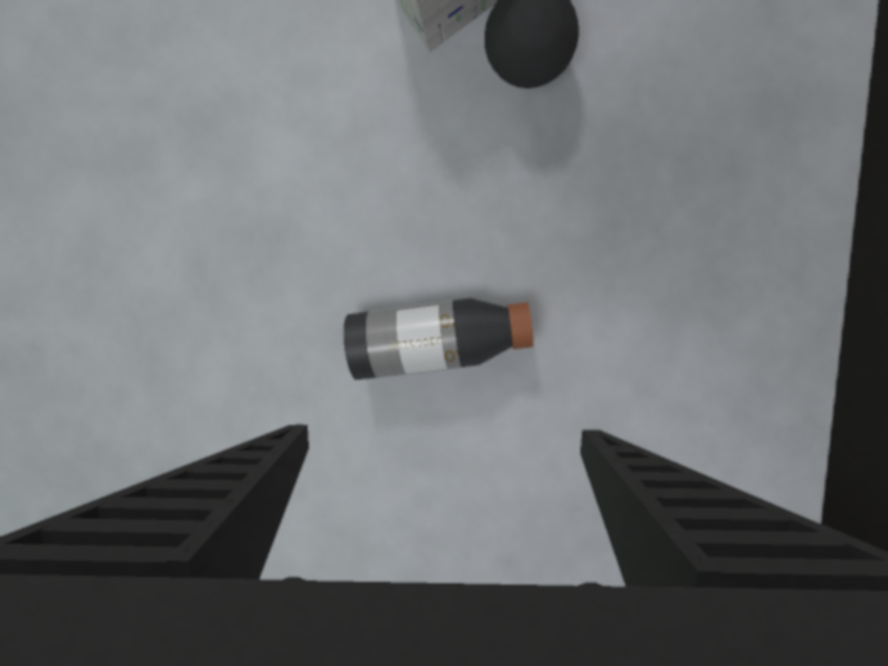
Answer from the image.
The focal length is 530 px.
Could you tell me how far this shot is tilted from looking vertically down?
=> 8°
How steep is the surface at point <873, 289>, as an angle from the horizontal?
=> 90°
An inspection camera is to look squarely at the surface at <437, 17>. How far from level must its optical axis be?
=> 0°
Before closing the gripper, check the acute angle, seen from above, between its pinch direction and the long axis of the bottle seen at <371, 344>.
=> 9°
